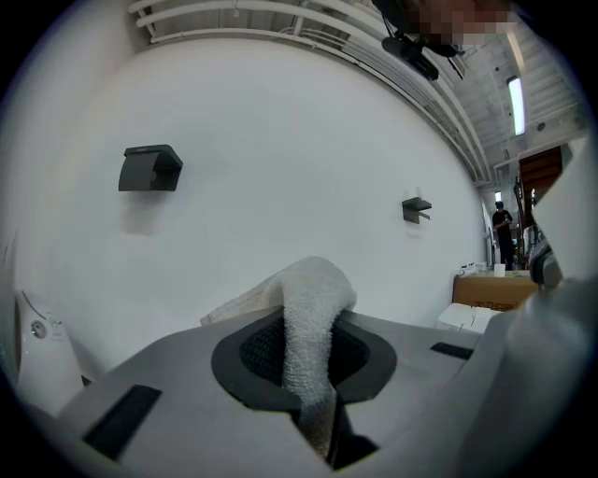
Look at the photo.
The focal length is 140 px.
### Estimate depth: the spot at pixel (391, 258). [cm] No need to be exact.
60

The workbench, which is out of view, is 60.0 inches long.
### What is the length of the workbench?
The workbench is 60.0 inches long.

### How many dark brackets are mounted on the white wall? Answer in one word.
Two

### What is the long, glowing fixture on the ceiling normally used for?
lighting the room

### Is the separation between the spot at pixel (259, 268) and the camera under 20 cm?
No

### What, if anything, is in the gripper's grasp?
a whitish cloth

